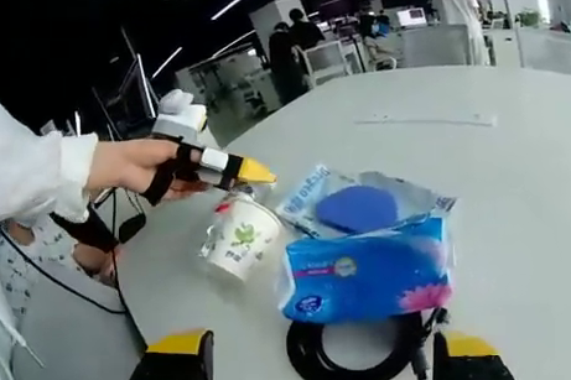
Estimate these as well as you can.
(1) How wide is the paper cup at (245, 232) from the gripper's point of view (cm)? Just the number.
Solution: 6
